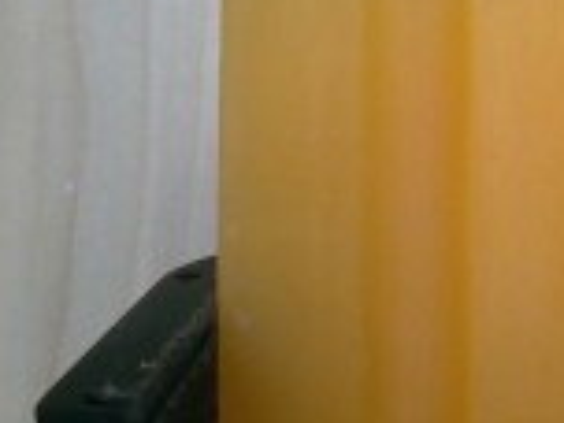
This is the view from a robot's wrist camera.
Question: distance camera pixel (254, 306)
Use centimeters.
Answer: Around 7.9 cm.

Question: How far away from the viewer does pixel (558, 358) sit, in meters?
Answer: Around 0.069 m.

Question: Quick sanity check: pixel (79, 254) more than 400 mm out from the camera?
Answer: No.

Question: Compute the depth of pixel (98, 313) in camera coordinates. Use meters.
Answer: Around 0.191 m.

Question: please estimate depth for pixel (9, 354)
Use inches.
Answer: Around 7.7 in.

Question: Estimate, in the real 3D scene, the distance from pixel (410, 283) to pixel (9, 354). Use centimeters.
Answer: Around 14.3 cm.

